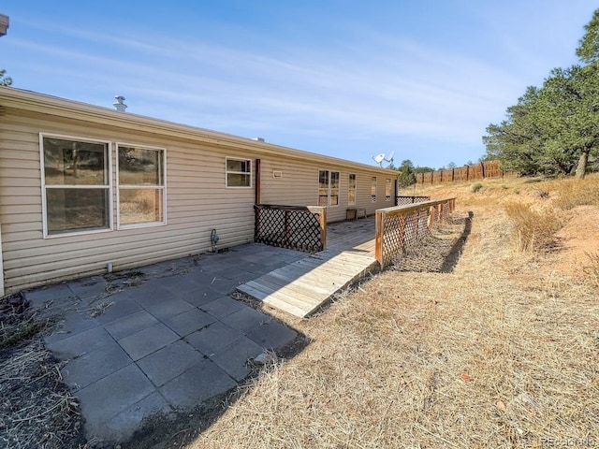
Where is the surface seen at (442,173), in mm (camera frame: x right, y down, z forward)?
(14063, -5026, 27047)

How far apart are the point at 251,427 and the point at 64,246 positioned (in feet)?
13.4

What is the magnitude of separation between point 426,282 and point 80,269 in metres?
5.40

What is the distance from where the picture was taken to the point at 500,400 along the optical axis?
1.87 metres

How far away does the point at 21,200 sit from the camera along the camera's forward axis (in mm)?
3662

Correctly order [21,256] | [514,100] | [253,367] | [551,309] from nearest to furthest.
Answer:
1. [253,367]
2. [551,309]
3. [21,256]
4. [514,100]

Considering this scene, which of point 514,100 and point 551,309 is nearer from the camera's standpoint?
point 551,309

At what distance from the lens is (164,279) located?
4363mm

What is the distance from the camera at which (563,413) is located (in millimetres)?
1728

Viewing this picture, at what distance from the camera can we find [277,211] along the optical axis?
21.9ft

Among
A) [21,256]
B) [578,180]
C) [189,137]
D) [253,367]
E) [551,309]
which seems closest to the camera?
[253,367]

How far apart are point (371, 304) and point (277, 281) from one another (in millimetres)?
1468

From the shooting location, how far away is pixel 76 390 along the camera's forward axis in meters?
2.03

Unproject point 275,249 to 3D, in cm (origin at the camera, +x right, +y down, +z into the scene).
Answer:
(-56, 58, 639)

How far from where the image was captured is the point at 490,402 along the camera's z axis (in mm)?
1861

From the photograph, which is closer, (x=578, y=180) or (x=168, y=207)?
(x=168, y=207)

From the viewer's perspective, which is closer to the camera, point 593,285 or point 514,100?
point 593,285

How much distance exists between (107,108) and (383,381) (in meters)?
5.05

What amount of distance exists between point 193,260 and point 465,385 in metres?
4.81

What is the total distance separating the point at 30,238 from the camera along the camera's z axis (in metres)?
3.78

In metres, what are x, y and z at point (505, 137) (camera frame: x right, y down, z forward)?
(16.42, -6.96, 21.84)

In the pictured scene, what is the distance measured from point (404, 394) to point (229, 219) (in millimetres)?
5335

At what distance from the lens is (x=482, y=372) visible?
7.07 ft
